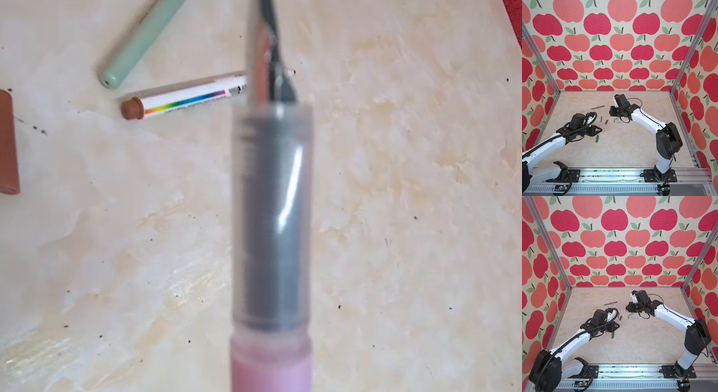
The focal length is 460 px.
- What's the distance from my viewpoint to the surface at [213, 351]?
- 23.1 cm.
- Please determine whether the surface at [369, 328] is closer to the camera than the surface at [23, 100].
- No.
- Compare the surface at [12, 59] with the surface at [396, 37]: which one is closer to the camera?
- The surface at [12, 59].
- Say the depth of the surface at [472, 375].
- 34.9 cm.
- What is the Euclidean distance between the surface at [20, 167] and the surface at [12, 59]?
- 4.9 cm.
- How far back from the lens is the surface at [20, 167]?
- 20.7 cm.
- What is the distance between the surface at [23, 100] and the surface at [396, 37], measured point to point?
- 32.4 cm.
